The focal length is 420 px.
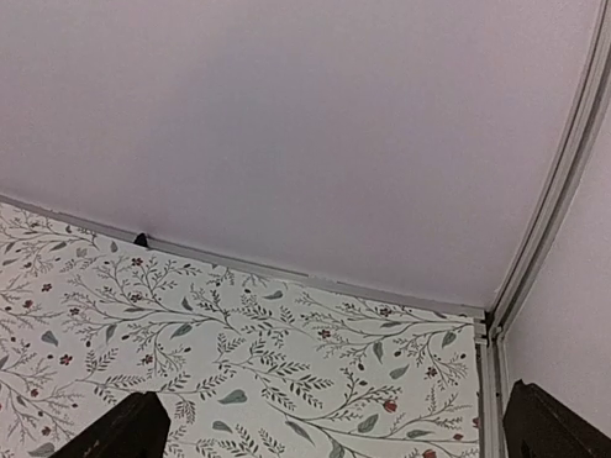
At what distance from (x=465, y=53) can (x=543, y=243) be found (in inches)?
10.09

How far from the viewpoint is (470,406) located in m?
0.437

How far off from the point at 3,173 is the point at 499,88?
2.839ft

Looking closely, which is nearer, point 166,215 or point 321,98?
point 321,98

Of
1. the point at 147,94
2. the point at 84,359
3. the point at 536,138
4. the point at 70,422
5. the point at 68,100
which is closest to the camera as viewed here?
the point at 70,422

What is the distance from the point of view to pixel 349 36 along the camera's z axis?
41.5cm

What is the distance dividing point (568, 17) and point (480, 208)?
0.829ft

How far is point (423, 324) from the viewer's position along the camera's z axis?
541mm

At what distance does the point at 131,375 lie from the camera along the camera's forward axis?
0.445 meters

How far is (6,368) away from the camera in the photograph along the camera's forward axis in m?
0.419

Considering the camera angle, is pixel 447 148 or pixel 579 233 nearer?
pixel 579 233

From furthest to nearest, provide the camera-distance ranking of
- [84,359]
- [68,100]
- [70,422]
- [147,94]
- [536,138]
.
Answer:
[68,100] > [147,94] > [84,359] > [536,138] > [70,422]

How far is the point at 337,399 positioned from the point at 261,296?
0.596ft

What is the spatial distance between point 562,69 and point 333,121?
10.60 inches

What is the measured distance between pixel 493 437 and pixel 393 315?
211 millimetres

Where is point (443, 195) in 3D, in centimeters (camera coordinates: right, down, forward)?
(17.0, -4.0, 49.7)

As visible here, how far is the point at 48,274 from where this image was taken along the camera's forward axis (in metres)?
0.555

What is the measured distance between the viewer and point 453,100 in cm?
42.7

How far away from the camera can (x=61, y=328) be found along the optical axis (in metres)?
0.482

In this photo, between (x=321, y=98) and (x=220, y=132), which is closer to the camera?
(x=321, y=98)

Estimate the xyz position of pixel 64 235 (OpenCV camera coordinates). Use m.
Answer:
(-0.405, 0.015, 0.630)

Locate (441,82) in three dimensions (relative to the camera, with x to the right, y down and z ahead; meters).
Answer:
(0.146, -0.158, 0.419)

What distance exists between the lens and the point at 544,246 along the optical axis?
47.1cm
